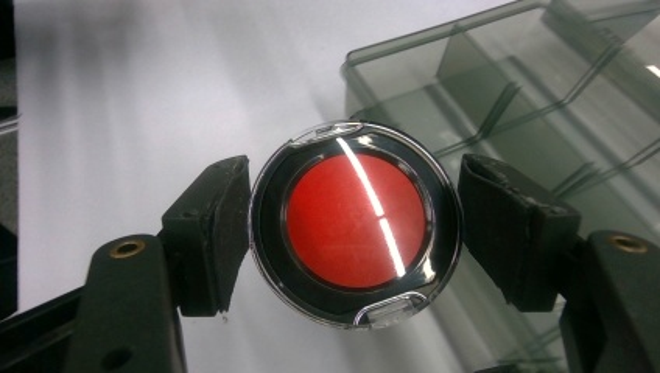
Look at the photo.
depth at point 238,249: 8.7 cm
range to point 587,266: 6.3 cm
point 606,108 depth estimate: 18.3 cm
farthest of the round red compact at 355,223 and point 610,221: point 610,221
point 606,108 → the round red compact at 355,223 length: 18.1 cm
